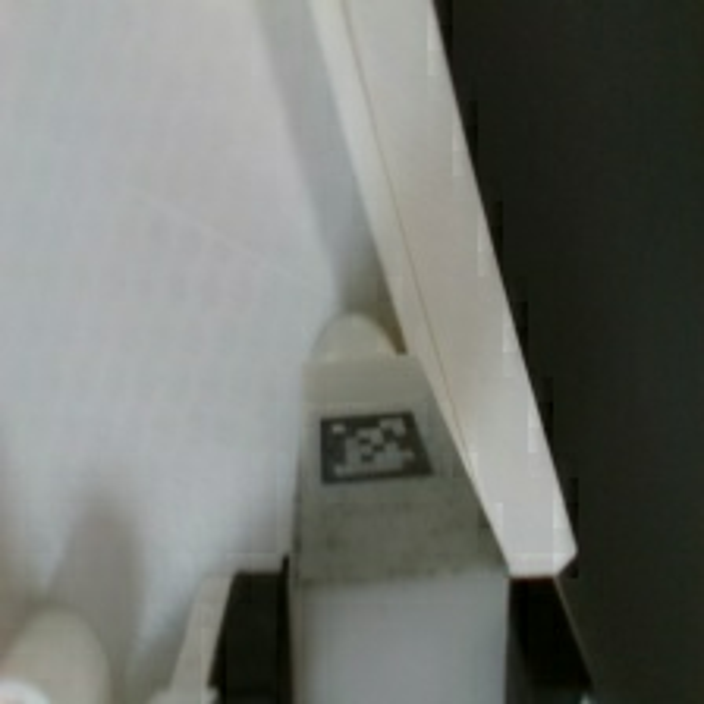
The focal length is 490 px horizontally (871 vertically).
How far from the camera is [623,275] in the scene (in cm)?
16.1

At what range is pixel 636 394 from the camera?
165mm

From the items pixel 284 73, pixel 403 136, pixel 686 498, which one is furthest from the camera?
pixel 686 498

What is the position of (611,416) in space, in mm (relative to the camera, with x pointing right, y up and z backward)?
(85, -13, -166)

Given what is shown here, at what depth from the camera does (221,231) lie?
0.154m

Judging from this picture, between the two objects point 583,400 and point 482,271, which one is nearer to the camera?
point 482,271

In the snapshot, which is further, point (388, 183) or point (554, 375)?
point (554, 375)

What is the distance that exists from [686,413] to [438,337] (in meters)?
0.096

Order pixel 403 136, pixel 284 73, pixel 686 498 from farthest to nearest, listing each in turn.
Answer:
pixel 686 498 → pixel 284 73 → pixel 403 136

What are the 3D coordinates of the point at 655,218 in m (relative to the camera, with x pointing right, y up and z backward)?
(0.095, 0.023, -0.160)

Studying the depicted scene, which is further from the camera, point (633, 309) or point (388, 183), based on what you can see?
point (633, 309)

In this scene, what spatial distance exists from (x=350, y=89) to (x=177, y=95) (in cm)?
5.8

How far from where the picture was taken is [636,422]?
0.166 m

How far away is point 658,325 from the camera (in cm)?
16.3

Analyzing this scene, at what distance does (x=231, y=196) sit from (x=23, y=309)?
0.068 metres

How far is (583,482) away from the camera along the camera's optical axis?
0.551 ft

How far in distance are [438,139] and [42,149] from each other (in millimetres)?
118

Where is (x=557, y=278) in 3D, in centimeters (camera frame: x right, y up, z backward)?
(6.5, 1.2, -16.1)

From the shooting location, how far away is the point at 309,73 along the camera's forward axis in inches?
5.89

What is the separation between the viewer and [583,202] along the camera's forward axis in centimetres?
15.8

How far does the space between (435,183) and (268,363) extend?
6.3 cm

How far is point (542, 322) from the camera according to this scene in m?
0.162

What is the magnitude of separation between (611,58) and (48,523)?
0.649 ft
